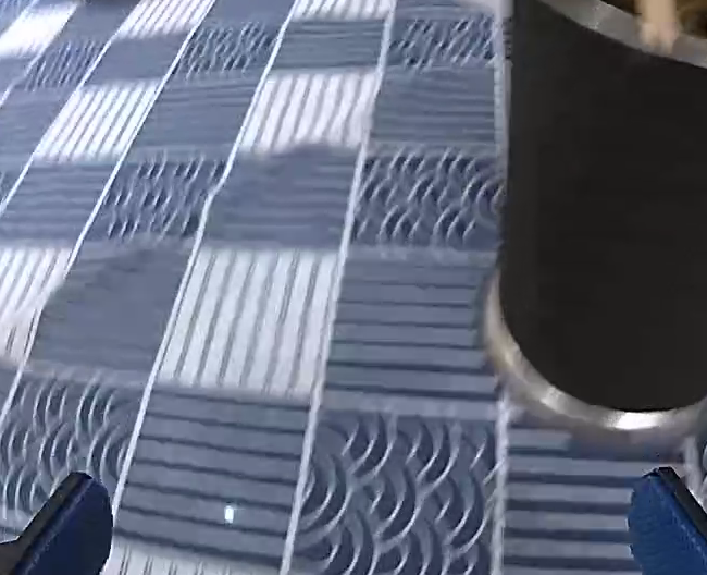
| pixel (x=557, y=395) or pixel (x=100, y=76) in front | Pixel (x=557, y=395). |
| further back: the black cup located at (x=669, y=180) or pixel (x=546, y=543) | Pixel (x=546, y=543). |
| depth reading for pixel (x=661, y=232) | 15.8 centimeters. |
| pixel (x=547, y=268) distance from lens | 20.1 centimeters. |
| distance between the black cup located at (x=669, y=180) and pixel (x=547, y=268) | 6.2 centimeters. |
